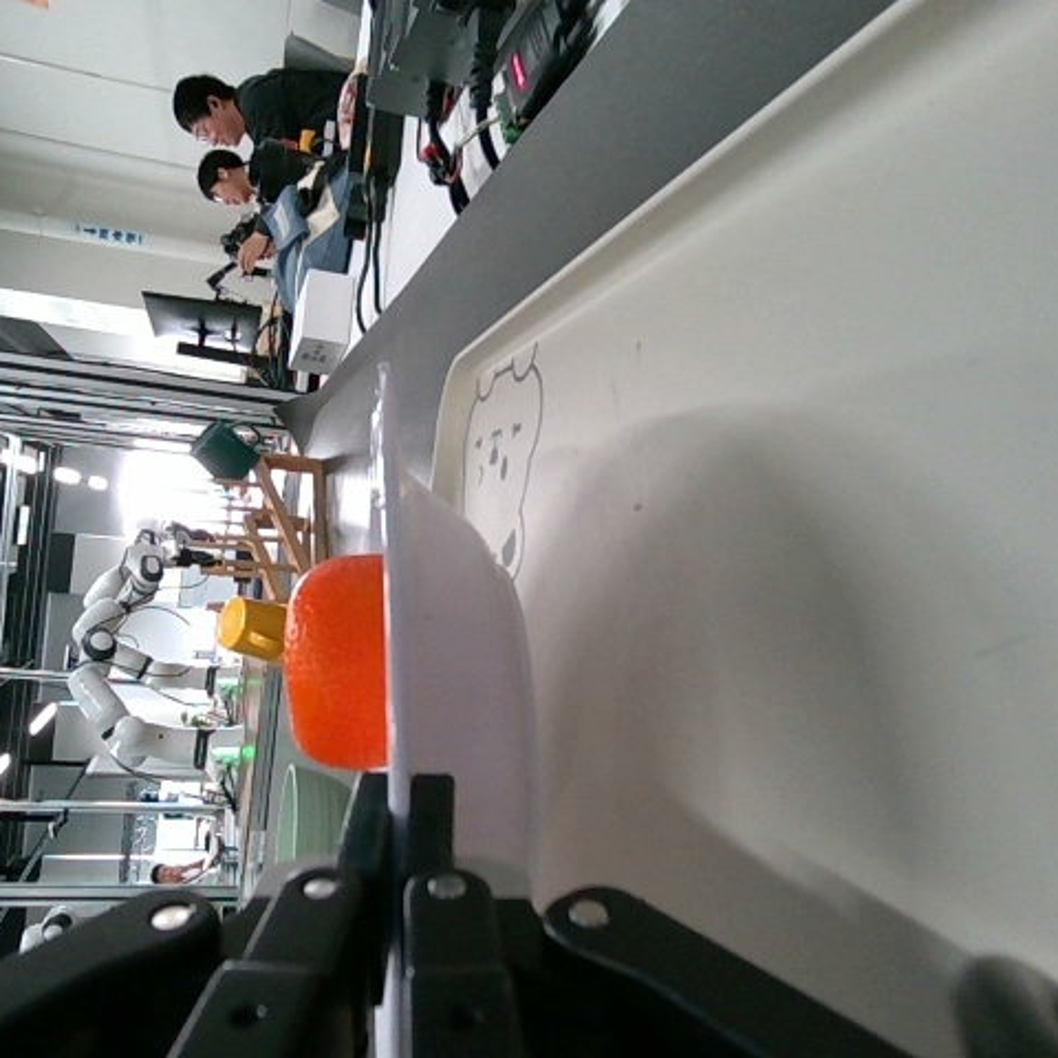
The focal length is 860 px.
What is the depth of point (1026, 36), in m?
0.13
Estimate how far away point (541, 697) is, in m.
0.29
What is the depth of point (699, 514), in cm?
20.5
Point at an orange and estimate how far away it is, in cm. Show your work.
Location: (336, 640)
Endpoints: (332, 559), (336, 766)
Apparent size = √((336 - 332)² + (766 - 559)²) = 207 px
Physical size ≈ 5.5 cm
Depth = focal length × physical size / apparent size = 860 × 5.5 / 207 = 22.9 cm
